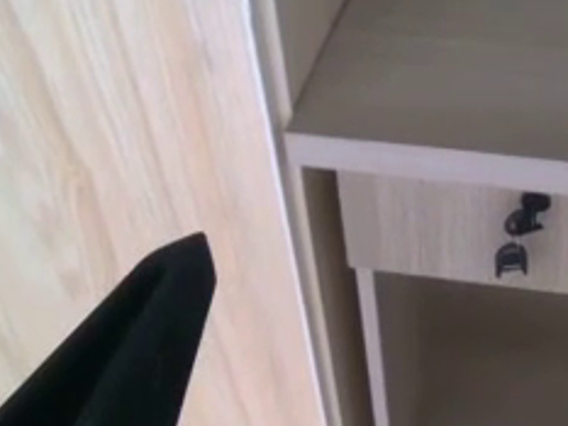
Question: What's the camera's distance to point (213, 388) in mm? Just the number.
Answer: 765

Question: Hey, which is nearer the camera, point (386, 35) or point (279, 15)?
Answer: point (279, 15)

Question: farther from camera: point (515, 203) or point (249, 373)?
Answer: point (249, 373)

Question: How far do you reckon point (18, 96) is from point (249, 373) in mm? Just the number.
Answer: 305

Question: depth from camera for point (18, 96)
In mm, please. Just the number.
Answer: 580

